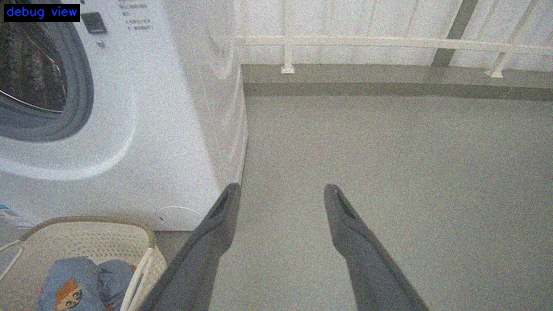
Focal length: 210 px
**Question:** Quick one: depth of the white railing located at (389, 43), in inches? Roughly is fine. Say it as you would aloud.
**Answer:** forty-one inches

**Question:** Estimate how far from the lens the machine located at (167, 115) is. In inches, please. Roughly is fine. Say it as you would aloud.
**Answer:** twelve inches

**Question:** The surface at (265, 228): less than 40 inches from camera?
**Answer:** yes

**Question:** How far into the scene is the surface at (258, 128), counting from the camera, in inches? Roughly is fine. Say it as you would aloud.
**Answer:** thirty-five inches

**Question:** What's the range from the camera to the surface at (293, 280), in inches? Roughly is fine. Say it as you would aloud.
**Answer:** eighteen inches

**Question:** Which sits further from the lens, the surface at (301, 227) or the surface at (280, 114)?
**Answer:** the surface at (280, 114)

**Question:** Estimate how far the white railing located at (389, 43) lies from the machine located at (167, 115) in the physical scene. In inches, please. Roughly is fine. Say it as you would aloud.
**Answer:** forty-six inches

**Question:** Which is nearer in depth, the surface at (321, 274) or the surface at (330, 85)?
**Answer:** the surface at (321, 274)

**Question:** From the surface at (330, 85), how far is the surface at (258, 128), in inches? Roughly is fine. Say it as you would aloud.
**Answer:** eighteen inches

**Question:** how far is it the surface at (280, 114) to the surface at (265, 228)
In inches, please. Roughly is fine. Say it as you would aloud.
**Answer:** twenty-three inches

